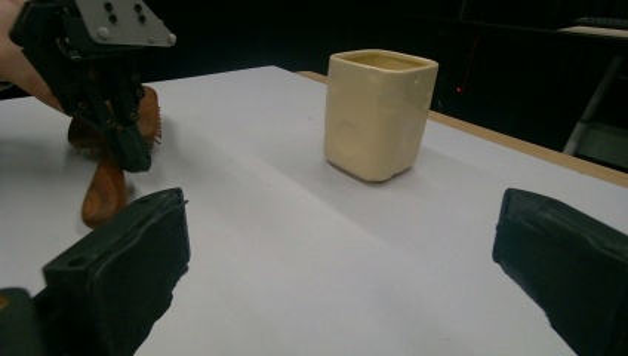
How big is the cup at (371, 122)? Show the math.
True span ≈ 13.5 cm
Edges: (361, 177), (386, 51)
Apparent span = √((386 − 361)² + (177 − 51)²) = 128 px
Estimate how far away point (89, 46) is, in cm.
22.6
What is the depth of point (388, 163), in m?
0.304
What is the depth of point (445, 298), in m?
0.205
